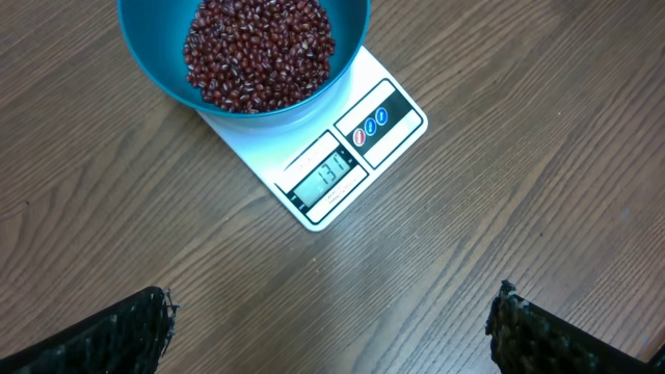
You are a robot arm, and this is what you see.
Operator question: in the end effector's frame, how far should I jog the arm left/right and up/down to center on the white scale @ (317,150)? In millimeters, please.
left by 14 and down by 29
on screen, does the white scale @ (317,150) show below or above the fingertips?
above
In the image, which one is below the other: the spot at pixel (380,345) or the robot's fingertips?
the spot at pixel (380,345)
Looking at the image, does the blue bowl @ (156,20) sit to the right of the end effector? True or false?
false
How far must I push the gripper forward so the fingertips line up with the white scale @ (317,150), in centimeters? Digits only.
21.2
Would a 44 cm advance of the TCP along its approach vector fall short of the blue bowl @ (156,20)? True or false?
false
